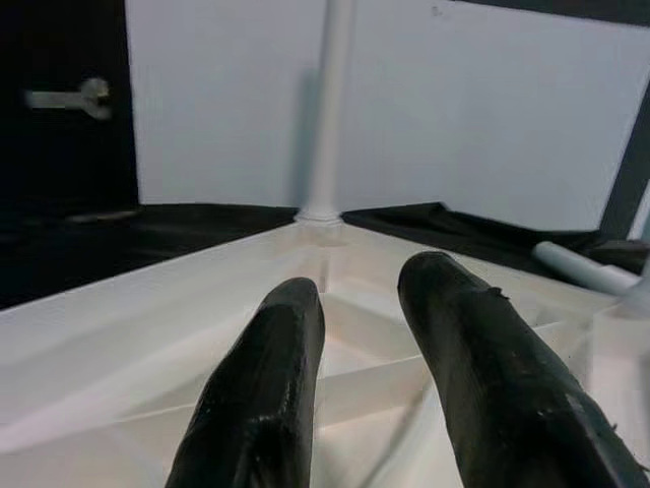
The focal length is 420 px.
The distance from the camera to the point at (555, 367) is 6.1 centimeters.
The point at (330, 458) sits 20.4 centimeters from the camera.
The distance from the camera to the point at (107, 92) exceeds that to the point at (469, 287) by 51.5 centimeters.
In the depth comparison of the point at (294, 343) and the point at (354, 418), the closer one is the point at (294, 343).
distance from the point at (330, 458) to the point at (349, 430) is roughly 1.9 centimeters
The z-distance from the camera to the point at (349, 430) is 21.8 centimeters.
